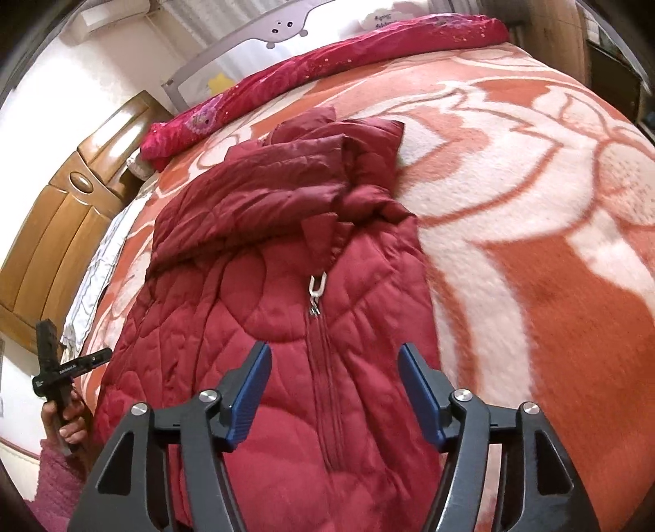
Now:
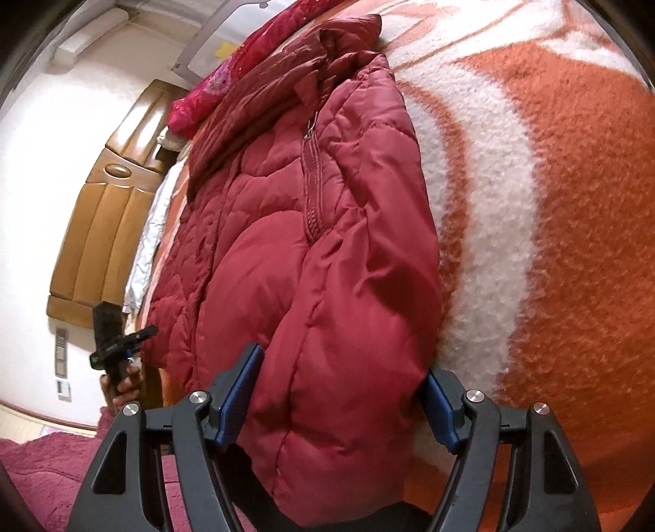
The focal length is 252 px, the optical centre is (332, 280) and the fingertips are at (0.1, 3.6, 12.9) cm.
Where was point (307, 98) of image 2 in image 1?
[316, 248]
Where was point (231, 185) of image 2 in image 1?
[209, 315]
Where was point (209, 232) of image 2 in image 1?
[181, 361]
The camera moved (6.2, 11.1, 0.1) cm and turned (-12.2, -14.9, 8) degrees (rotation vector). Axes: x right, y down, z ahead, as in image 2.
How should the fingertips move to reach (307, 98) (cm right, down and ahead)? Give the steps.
Same point in image 1: (316, 248)
Lens distortion: too large to triangulate
Estimated depth ~ 21.2 cm
Right of the camera ~ -2.7 cm
Down from the camera ~ -18.9 cm
From the fingertips = (right, down, depth) - fingertips = (-2.7, -18.9, 21.2) - (0.1, 3.6, 12.9) = (-2.8, -22.5, 8.3) cm
Between the fingers? no
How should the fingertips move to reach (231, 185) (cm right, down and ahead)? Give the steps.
Same point in image 1: (209, 315)
Lens distortion: too large to triangulate
Estimated depth ~ 27.9 cm
Right of the camera ~ -12.6 cm
Down from the camera ~ -11.8 cm
From the fingertips = (right, down, depth) - fingertips = (-12.6, -11.8, 27.9) - (0.1, 3.6, 12.9) = (-12.7, -15.4, 15.0) cm
Between the fingers? no
